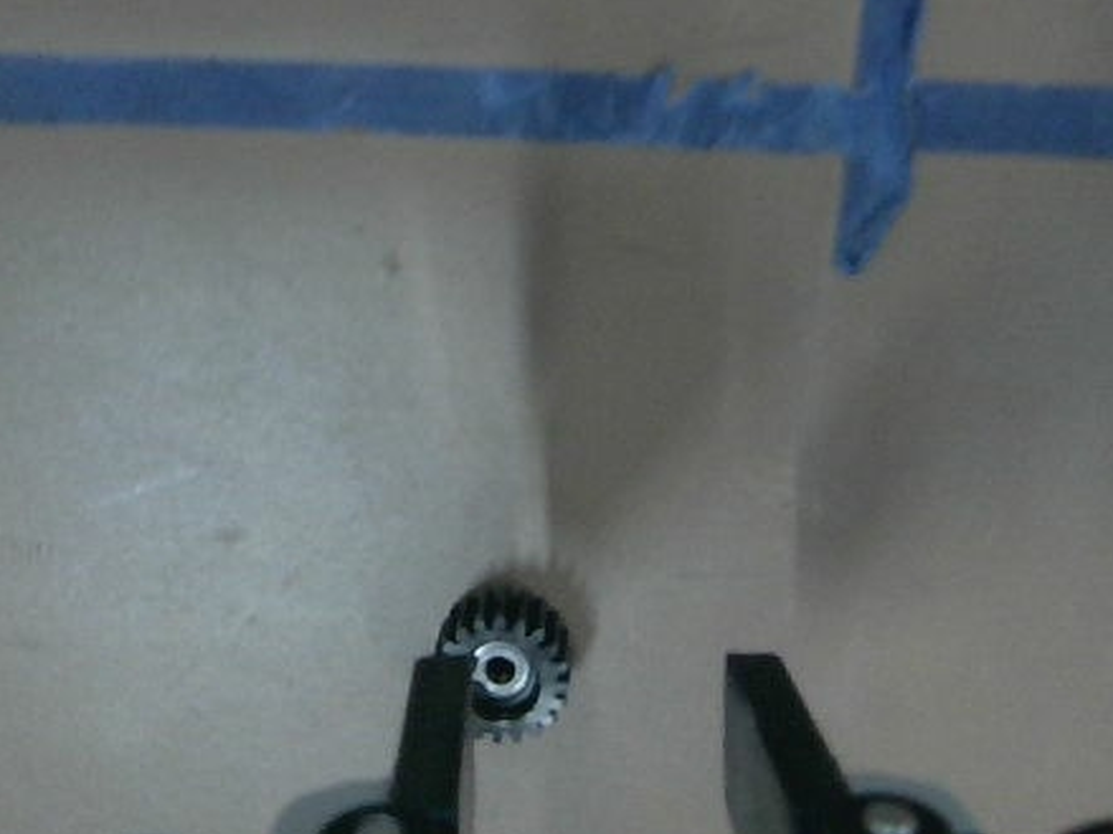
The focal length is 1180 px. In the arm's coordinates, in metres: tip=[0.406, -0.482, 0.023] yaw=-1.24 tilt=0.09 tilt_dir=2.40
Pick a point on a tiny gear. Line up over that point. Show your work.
Tiny gear: pixel (508, 629)
Going straight down, the gripper lands at: (598, 630)
Gap right in the image ≈ -0.014 m
Gap up in the image ≈ 0.004 m
Image right, in the arm's axes = (cos(yaw), sin(yaw)) = (cos(-1.24), sin(-1.24)) = (0.325, -0.946)
Image up, in the arm's axes = (-sin(yaw), cos(yaw)) = (0.946, 0.325)
Move = gap right × image right + gap up × image up = -0.014 × (0.325, -0.946) + 0.004 × (0.946, 0.325) = (-0.001, 0.015) m
New position = tip + move = (0.406, -0.482) + (-0.001, 0.015) = (0.405, -0.467) m
Distance to move = √((-0.001)² + 0.015²) = 0.015 m
Already lined up (within 0.02 m)? 0.015 < 0.02, so yes
